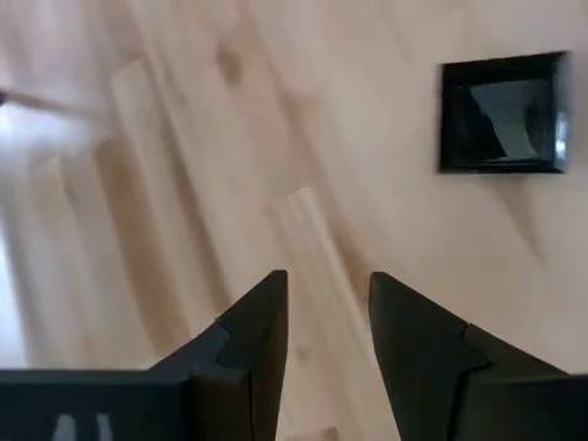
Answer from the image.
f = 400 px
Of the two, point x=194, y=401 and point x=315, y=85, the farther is point x=315, y=85.
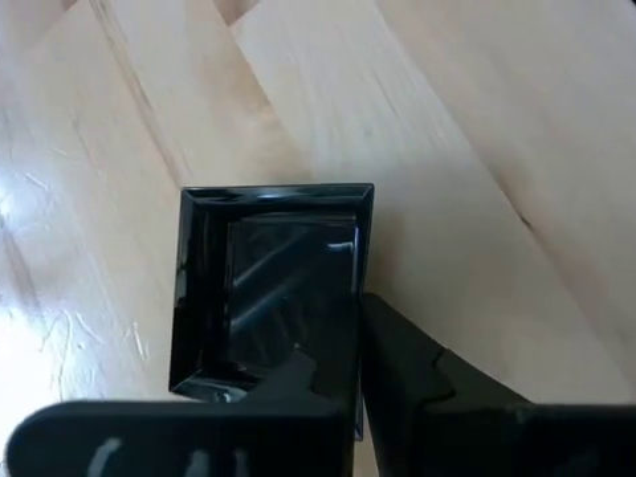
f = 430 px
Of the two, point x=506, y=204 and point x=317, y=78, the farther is point x=317, y=78.
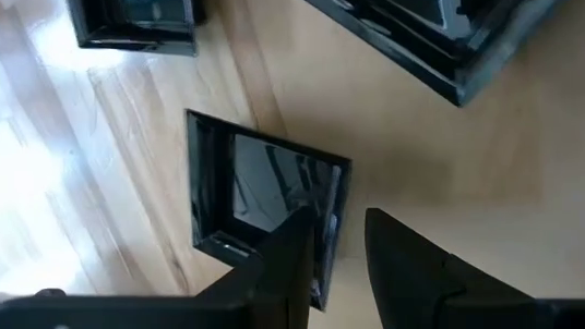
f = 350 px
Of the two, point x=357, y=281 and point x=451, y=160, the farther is point x=357, y=281.
